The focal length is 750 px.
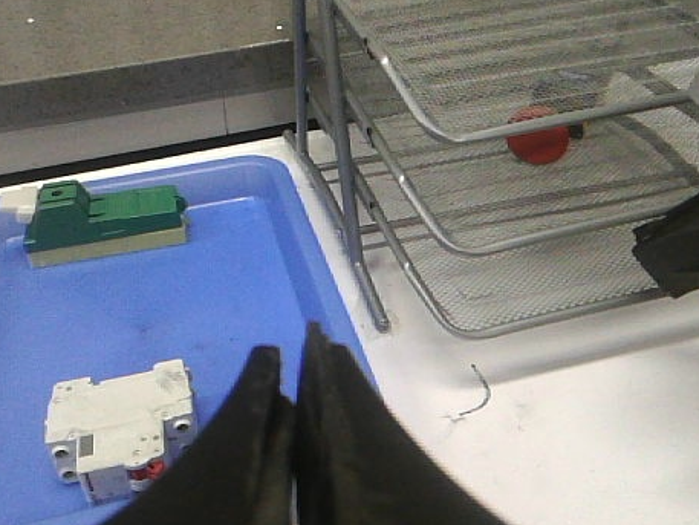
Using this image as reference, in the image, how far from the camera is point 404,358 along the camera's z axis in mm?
479

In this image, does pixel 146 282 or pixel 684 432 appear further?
pixel 146 282

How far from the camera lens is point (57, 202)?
21.18 inches

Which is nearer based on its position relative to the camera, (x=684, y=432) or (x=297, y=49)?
(x=684, y=432)

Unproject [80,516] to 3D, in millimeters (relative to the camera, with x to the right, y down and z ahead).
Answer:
(-129, 121, 359)

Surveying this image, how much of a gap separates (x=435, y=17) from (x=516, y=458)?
294 mm

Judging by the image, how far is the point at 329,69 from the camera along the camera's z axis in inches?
18.66

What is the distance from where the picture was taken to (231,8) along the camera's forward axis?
734mm

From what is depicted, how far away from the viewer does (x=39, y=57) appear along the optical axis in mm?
650

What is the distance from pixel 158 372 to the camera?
0.421 metres

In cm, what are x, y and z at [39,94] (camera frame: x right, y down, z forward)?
(-26.5, -14.3, 62.2)

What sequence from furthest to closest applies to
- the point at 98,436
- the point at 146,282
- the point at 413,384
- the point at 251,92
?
1. the point at 251,92
2. the point at 146,282
3. the point at 413,384
4. the point at 98,436

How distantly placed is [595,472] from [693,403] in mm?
79

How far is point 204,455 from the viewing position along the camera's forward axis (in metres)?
0.084

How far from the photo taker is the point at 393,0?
547 millimetres

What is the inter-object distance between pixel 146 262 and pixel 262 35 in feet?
0.808

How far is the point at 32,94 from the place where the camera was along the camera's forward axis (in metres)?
0.620

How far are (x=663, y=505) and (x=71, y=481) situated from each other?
0.306 meters

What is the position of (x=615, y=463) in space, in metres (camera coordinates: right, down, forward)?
(0.140, 0.105, 0.414)

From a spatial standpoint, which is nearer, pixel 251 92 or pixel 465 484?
pixel 465 484

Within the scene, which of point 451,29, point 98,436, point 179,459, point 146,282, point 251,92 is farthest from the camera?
point 251,92

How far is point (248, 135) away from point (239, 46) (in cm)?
9.1
